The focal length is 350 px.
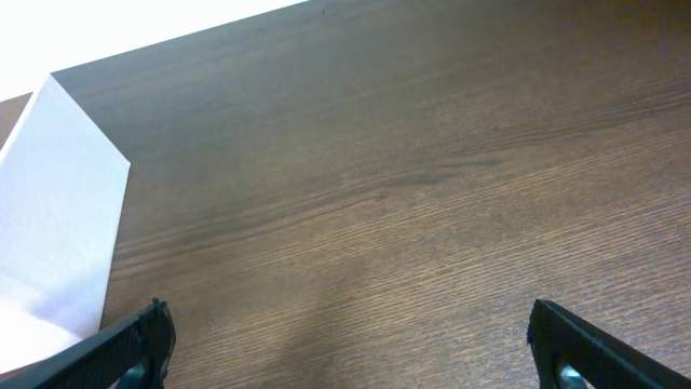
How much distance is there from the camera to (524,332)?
19.7 cm

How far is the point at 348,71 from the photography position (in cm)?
39.9

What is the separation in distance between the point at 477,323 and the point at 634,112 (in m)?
0.237

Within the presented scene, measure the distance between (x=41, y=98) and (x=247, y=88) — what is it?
199 mm

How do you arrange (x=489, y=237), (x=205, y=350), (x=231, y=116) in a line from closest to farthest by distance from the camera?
(x=205, y=350) < (x=489, y=237) < (x=231, y=116)

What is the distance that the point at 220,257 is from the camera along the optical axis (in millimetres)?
262

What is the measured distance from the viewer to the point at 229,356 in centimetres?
21.4

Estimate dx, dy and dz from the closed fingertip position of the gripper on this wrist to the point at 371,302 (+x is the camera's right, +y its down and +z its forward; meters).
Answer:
(0.019, 0.034, 0.128)

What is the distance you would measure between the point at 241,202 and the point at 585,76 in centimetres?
34.2

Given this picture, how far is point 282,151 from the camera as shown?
1.077ft

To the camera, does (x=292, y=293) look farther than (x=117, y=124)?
No

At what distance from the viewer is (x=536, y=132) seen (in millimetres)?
295

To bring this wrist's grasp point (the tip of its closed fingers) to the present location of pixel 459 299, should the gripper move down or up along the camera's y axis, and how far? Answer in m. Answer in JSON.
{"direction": "down", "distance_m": 0.031}

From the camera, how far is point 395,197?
0.273 meters

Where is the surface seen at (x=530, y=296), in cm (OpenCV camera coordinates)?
(11.3, 6.2, 20.9)

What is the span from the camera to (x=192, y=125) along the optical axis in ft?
1.242

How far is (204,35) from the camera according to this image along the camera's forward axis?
0.528 m

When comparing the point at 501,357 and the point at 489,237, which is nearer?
the point at 501,357

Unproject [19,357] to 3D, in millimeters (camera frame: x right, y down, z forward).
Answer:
(-201, 102, 217)

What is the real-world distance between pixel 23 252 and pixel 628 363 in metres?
0.271

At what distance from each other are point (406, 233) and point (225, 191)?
16.2 cm

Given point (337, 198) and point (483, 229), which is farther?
point (337, 198)

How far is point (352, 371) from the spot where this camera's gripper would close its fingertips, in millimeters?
123

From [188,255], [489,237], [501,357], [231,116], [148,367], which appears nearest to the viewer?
[148,367]

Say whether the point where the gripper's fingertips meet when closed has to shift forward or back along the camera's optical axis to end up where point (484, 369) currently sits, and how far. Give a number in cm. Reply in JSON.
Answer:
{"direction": "forward", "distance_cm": 9.4}

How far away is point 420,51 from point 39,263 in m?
0.394

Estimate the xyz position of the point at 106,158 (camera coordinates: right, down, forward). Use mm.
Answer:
(-214, -32, 315)
